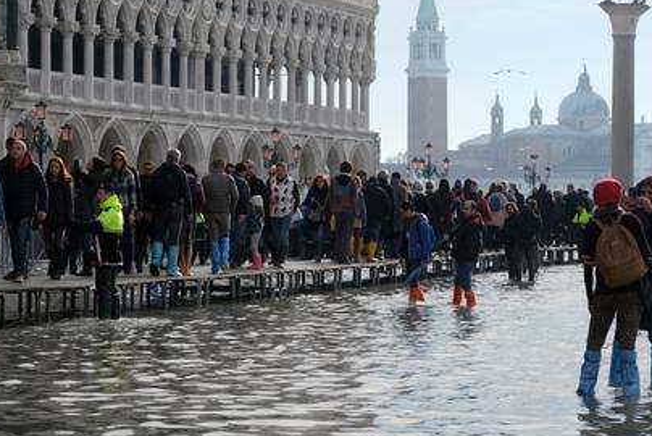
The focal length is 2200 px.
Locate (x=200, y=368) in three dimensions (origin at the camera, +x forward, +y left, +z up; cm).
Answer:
(1549, 88, -106)

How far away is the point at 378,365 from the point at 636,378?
2702mm

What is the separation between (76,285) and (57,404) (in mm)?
8917

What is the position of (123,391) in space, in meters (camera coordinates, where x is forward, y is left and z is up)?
(13.71, 1.26, -1.08)

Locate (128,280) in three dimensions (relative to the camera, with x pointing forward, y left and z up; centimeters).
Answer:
(2309, 207, -65)

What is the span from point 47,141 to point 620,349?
106 feet

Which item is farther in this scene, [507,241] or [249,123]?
[249,123]

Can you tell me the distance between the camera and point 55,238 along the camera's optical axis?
74.9 feet

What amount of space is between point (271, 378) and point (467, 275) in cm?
1044

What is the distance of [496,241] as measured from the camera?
3931cm

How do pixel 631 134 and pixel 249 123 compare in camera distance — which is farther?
pixel 249 123

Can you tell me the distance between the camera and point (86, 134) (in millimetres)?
52351

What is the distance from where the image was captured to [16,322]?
20.9 metres

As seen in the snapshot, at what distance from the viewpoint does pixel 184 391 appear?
13757mm

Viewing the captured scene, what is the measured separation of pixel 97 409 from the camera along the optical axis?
1259cm

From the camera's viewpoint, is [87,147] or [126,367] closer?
[126,367]

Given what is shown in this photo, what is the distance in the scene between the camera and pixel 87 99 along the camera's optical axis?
174 feet

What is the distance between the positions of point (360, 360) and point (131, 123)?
129 ft

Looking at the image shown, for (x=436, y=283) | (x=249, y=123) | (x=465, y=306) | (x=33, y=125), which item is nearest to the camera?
(x=465, y=306)

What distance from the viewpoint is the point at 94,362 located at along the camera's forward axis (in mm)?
16002

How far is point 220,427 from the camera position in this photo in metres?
11.7

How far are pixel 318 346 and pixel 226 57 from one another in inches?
1741

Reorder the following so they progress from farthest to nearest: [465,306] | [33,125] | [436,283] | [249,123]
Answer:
[249,123]
[33,125]
[436,283]
[465,306]
